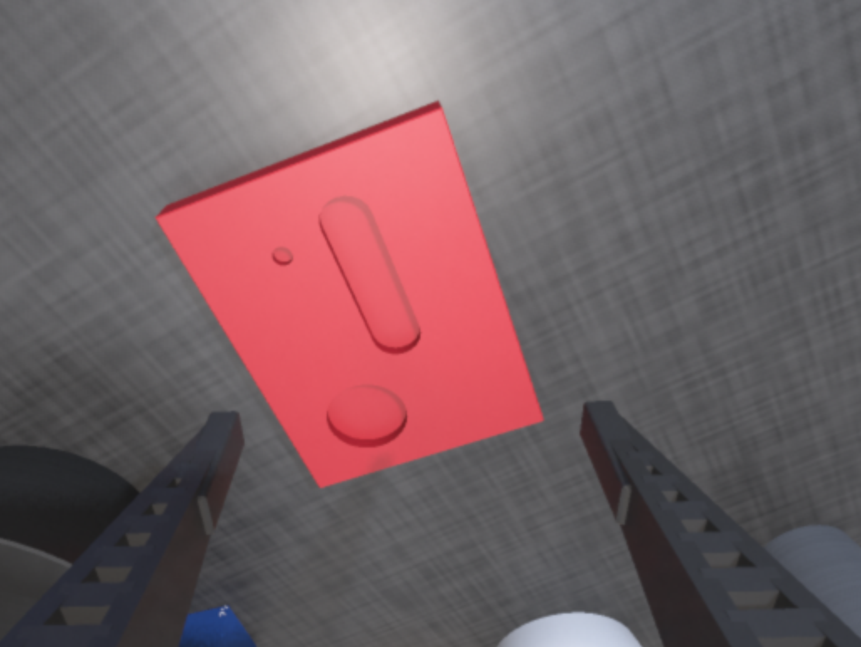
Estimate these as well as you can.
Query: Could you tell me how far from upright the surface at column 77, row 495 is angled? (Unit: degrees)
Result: 21°.
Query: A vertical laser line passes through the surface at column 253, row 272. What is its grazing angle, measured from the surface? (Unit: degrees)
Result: 90°.
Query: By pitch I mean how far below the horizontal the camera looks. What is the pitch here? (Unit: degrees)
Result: 58°.
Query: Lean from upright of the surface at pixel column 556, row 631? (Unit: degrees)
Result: 14°.
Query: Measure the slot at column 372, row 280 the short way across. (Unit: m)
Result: 0.02 m.
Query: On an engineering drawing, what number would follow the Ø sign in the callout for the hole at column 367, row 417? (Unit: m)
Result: 0.03 m.
